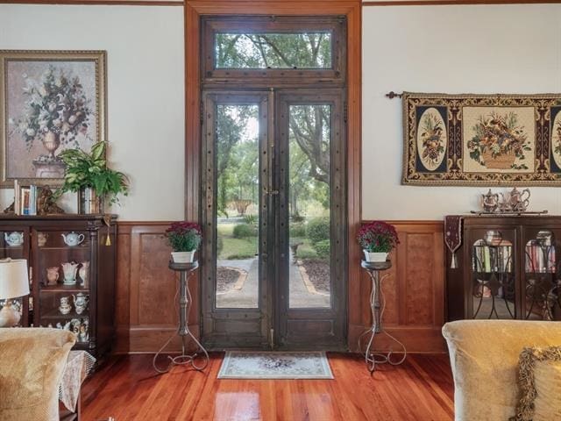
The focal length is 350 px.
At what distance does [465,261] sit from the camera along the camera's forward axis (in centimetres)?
298

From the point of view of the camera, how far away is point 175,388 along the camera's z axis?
8.65 ft

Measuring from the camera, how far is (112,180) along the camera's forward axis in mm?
3107

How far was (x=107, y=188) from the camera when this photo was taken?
3.09m

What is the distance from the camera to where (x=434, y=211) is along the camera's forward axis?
3.32 meters

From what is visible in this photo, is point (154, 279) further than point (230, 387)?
Yes

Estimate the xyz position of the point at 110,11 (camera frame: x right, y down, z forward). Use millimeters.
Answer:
(-1582, -1852, 3301)

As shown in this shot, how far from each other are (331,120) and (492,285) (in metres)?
2.01

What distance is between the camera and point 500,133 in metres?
3.29

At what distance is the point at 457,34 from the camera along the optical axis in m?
3.32

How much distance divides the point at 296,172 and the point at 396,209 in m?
1.00

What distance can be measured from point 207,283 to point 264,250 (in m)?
0.62

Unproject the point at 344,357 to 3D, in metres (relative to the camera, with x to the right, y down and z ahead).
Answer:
(0.57, 1.32, 3.17)

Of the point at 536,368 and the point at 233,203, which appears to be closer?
the point at 536,368

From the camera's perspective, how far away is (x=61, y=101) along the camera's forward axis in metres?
3.29

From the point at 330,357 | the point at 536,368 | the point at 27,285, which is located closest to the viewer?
the point at 536,368

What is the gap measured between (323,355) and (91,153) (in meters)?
2.80

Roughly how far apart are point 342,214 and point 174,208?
1.57 m

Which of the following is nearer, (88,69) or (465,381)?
(465,381)

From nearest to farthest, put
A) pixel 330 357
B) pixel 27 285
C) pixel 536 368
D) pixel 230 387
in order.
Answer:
1. pixel 536 368
2. pixel 27 285
3. pixel 230 387
4. pixel 330 357

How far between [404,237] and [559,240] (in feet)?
4.01

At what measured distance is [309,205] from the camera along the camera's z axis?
3.37 m

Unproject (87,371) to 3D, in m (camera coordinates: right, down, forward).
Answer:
(-1.02, 0.85, 1.86)
